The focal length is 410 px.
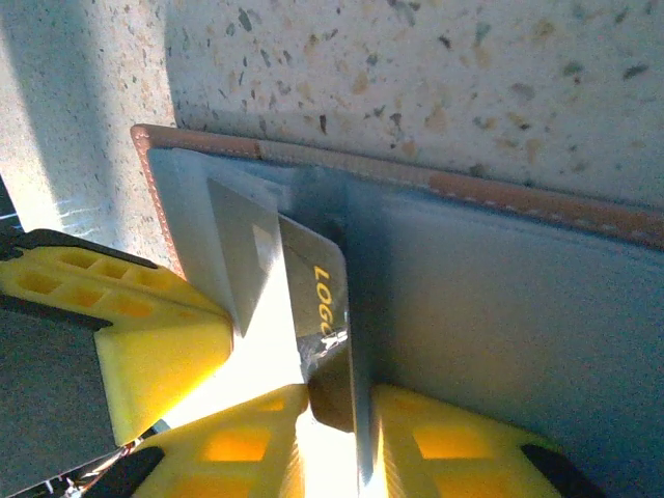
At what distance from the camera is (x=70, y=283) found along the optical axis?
0.110 m

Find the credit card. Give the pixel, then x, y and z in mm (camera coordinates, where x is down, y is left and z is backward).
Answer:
[272,272], at (5, 15, -100)

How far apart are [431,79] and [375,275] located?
35mm

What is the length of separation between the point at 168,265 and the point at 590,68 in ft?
0.537

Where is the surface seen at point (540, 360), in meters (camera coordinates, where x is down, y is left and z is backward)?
(0.017, -0.032, -0.062)

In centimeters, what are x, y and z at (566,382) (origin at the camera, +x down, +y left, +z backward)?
(1.9, -3.5, -6.1)

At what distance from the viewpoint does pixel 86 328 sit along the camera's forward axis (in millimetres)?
95

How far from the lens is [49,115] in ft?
0.740

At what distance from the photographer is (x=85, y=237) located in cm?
27.1

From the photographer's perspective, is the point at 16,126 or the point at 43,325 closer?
the point at 43,325

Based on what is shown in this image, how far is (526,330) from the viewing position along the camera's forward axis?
0.204 ft

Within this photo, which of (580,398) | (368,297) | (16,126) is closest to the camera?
(580,398)

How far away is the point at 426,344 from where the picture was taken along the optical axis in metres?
0.077

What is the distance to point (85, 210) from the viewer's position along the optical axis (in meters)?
0.244

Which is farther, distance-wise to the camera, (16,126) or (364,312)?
(16,126)

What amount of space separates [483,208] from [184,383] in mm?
96

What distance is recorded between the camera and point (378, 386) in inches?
3.42

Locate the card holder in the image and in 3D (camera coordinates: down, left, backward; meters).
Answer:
(498, 311), at (0.009, -0.026, -0.064)

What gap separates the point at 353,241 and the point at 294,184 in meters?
0.018
